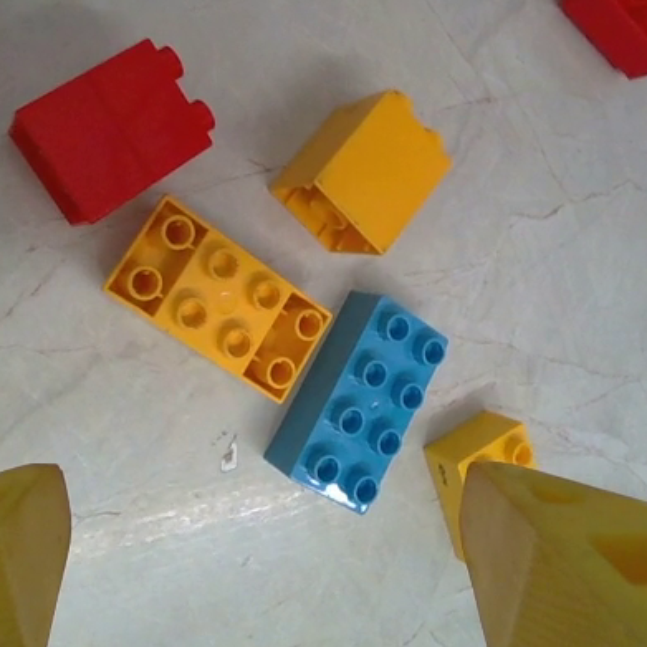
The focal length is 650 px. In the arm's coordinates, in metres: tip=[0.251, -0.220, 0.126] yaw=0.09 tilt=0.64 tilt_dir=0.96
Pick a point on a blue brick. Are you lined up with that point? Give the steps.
Blue brick: at (359, 402)
Spot straight below the gripper: (102, 381)
Error right in the image ≈ 0.075 m
Error up in the image ≈ -0.010 m
Image right, in the arm's axes = (cos(yaw), sin(yaw)) = (cos(0.09), sin(0.09)) = (0.996, 0.090)
Image up, in the arm's axes = (-sin(yaw), cos(yaw)) = (-0.090, 0.996)
Move = error right × image right + error up × image up = 0.075 × (0.996, 0.090) + (-0.010) × (-0.090, 0.996) = (0.076, -0.003) m
New position = tip + move = (0.251, -0.220) + (0.076, -0.003) = (0.327, -0.223) m
Distance to move = √(0.076² + (-0.003)²) = 0.076 m
Lined up (within 0.02 m)? 0.076 ≥ 0.02, so no
